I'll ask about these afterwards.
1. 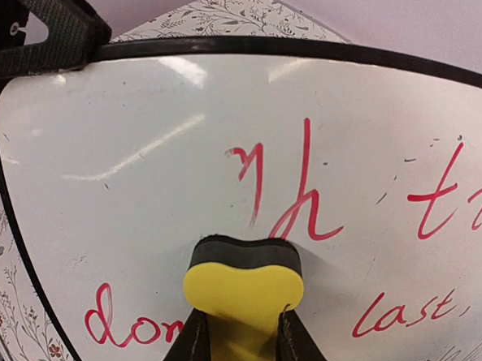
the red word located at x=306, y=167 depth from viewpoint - 86 mm.
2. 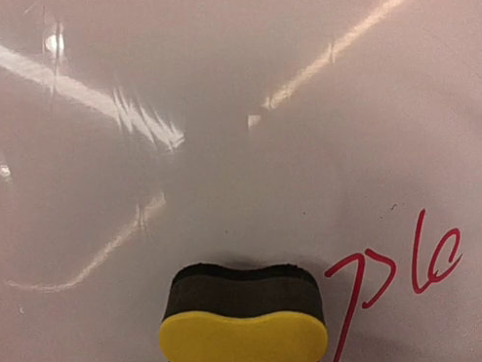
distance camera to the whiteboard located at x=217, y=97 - 93 mm.
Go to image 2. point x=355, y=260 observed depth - 103 mm.
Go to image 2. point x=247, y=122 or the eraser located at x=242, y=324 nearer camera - The eraser located at x=242, y=324.
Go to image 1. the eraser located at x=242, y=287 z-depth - 81 mm.
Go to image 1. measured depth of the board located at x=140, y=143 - 82 mm.
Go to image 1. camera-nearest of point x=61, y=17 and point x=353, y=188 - Point x=61, y=17.
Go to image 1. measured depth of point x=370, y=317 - 110 mm.
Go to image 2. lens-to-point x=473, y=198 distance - 105 mm.
